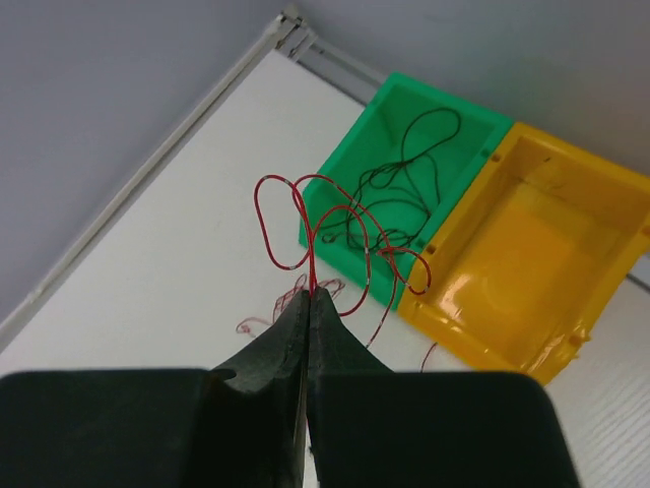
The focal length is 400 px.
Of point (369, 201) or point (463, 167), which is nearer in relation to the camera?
point (463, 167)

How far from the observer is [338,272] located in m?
0.41

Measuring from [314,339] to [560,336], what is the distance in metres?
0.26

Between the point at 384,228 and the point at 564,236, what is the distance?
16.1 cm

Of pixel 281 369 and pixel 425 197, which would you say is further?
pixel 425 197

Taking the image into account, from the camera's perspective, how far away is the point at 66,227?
55.3cm

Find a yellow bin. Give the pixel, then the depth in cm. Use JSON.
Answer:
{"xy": [554, 239], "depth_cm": 35.2}

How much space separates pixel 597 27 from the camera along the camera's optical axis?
10.15 inches

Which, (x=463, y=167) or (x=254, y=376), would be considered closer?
(x=254, y=376)

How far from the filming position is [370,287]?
360 millimetres

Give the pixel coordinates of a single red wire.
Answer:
[307, 255]

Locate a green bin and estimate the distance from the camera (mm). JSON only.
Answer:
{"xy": [447, 99], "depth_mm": 343}

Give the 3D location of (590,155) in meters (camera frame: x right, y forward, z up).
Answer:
(0.192, 0.290, 0.067)

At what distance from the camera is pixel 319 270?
42.1 cm

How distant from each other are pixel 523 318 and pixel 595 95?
0.18m

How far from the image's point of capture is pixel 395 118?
1.266 feet

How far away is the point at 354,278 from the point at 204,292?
19.2cm

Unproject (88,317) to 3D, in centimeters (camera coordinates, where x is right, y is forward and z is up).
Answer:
(-30.6, 51.1, -9.1)

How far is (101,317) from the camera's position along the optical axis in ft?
1.66

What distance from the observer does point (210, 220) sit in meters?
0.49
